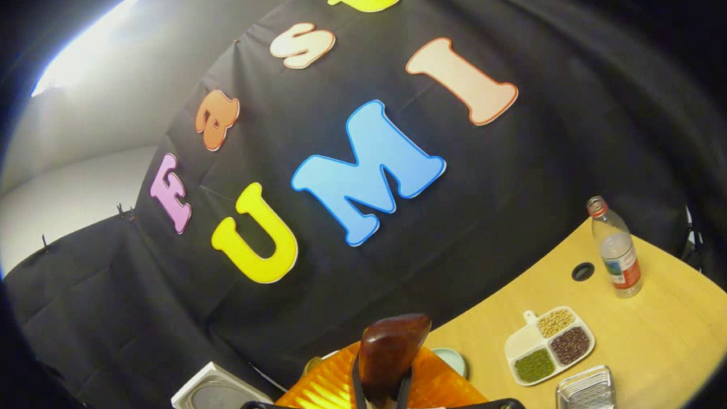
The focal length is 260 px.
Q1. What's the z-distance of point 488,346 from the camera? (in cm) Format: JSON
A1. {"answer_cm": 41.1}

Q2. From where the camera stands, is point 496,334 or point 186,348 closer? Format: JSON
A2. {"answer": "point 496,334"}

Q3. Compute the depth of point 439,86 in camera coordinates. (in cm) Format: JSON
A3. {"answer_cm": 57.7}

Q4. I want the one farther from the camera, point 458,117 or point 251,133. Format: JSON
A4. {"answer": "point 251,133"}

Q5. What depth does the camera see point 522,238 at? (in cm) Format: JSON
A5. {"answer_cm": 56.6}

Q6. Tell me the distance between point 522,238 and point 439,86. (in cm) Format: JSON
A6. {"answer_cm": 49.0}

